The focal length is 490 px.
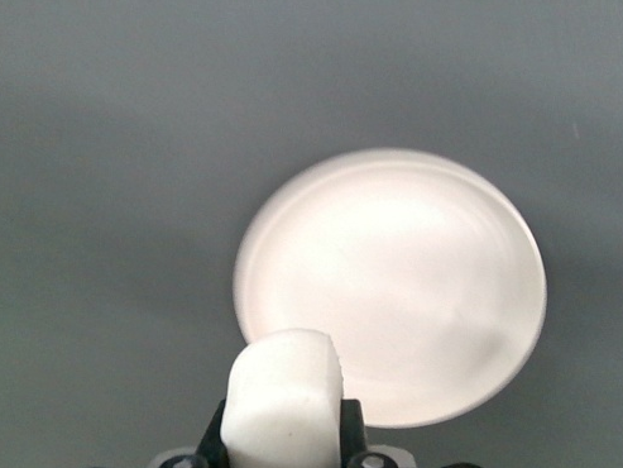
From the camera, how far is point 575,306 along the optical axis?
33.2cm

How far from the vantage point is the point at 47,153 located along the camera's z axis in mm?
337

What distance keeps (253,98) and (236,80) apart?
14mm

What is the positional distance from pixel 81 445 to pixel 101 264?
183 millimetres

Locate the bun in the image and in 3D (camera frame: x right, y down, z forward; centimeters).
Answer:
(282, 416), at (-0.8, 4.9, 12.9)

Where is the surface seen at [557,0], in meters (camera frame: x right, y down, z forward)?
(0.137, -0.129, 0.274)

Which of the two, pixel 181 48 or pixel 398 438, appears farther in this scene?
pixel 398 438

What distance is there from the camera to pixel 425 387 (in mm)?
356

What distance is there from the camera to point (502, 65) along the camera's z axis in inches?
11.33

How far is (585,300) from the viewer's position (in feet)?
1.081

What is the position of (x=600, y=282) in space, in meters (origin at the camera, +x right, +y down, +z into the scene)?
(0.196, 0.033, 0.324)

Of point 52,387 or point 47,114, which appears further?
point 52,387

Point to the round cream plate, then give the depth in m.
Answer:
[407, 283], 0.336 m

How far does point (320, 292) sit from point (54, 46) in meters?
0.230

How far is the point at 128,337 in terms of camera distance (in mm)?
381

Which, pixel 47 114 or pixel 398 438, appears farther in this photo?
pixel 398 438

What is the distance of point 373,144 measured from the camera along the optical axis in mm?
311

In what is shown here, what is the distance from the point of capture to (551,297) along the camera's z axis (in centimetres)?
33.1

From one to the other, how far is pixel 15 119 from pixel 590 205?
1.244 ft
